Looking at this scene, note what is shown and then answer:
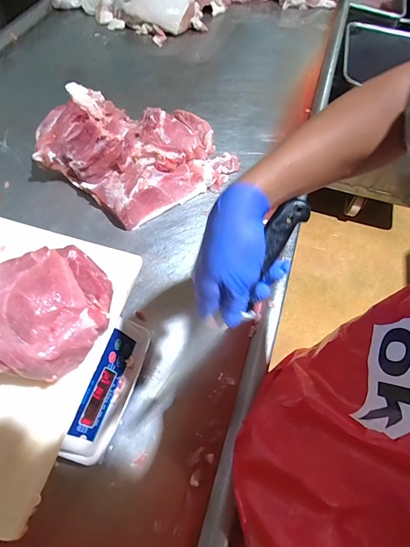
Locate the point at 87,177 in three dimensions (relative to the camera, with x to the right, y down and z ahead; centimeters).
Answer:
(-27.8, -22.6, 75.2)

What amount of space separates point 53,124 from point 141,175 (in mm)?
244

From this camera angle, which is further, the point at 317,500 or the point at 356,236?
the point at 356,236

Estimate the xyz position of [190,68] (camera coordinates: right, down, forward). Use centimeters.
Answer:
(-4.7, -65.6, 102.3)

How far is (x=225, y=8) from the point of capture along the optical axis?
48.93 inches

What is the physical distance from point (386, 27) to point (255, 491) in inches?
94.20

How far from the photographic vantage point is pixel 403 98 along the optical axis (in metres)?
0.309

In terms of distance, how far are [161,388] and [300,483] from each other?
14.26 inches

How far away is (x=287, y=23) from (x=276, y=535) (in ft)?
5.429

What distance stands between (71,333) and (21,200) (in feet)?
1.837

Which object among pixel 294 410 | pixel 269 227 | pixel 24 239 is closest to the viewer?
pixel 294 410

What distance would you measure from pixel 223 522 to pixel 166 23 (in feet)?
4.580

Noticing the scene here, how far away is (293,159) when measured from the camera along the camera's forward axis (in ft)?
1.000

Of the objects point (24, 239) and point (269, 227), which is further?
point (24, 239)

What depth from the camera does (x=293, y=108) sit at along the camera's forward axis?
1.032 meters

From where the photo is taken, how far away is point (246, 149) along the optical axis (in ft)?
3.013

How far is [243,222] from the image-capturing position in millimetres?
299

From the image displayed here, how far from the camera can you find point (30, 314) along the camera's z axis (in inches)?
13.51

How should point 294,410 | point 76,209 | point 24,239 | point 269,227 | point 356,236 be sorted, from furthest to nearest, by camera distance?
point 356,236
point 76,209
point 24,239
point 269,227
point 294,410

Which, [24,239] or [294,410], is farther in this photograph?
[24,239]

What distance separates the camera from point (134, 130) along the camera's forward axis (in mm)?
779

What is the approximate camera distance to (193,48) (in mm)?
1296

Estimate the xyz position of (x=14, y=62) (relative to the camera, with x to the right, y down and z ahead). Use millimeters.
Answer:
(-644, -711, 1068)
